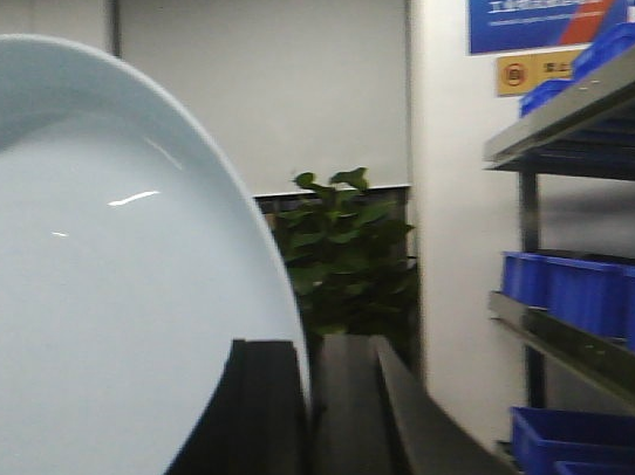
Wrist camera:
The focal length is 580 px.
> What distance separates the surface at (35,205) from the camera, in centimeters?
16.5
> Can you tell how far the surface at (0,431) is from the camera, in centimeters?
16.0
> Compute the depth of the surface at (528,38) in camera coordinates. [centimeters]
231.5
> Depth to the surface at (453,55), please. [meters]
2.363
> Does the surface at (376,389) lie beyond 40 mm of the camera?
Yes
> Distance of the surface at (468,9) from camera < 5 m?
Yes
